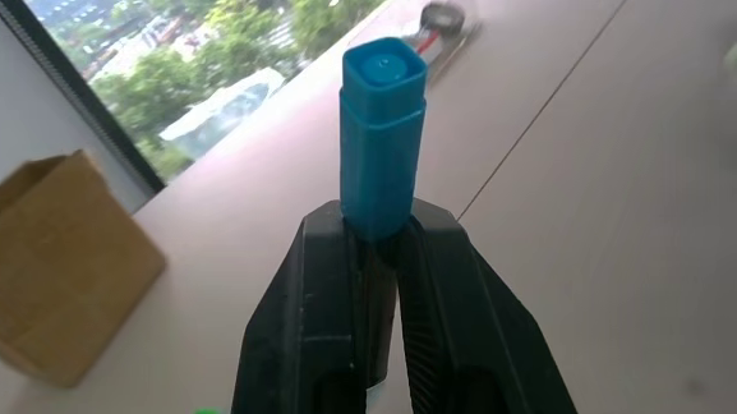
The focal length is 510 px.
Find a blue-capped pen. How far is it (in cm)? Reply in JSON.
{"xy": [381, 137], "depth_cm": 7.3}
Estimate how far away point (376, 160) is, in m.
0.074
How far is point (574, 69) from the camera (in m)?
0.400
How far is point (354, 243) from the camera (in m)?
0.078
